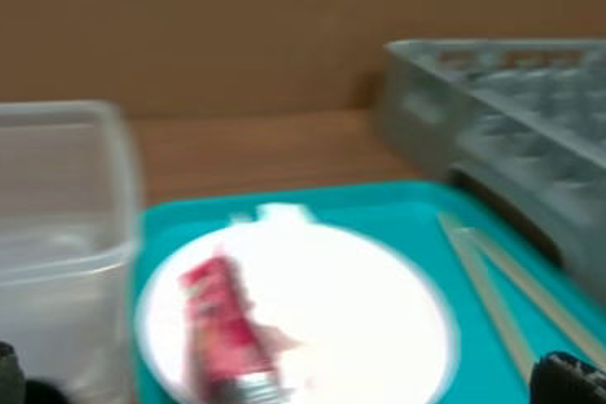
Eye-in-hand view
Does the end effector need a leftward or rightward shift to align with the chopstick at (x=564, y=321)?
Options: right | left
right
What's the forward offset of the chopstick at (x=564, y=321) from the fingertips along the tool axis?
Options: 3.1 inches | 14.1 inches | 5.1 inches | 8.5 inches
8.5 inches
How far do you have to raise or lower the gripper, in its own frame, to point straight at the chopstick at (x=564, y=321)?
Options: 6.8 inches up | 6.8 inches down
6.8 inches down
